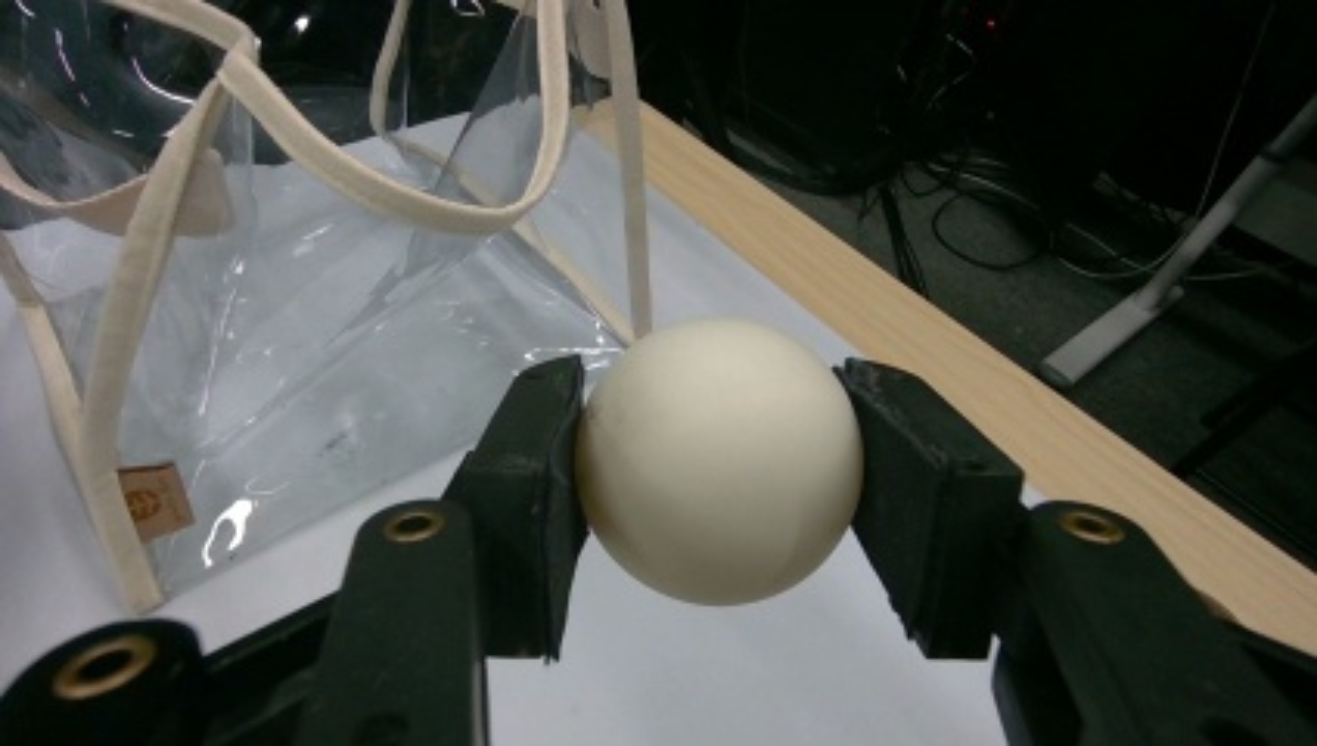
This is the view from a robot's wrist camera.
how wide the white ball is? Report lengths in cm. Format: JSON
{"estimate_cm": 3.7}

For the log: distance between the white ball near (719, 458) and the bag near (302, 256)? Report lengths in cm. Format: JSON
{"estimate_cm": 39.1}

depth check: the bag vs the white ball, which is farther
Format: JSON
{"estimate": "bag"}

